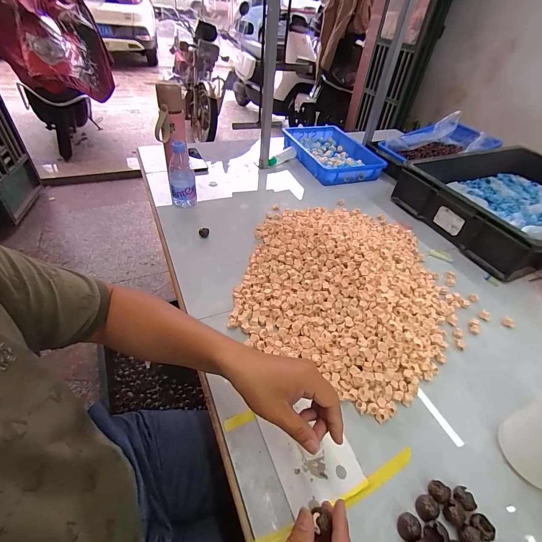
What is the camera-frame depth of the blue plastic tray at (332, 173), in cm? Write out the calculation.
Edges: (287, 128), (366, 181)
Real span across the line of sight ≈ 35.2 cm
Span in the image = √((366 - 287)² + (181 - 128)²) = 95 px
Focal length ≈ 290 px
Depth = focal length · real span / span in the image = 290 · 35.2 / 95 = 107.5 cm
